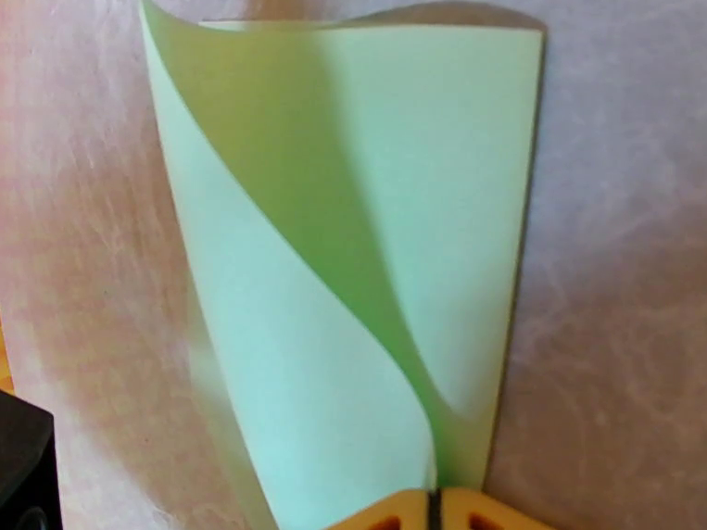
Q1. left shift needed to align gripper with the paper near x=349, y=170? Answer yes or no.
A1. yes

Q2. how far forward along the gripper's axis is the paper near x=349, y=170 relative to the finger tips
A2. ~2.7 cm

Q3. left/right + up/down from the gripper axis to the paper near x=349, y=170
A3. left 1.4 cm, then up 4.5 cm

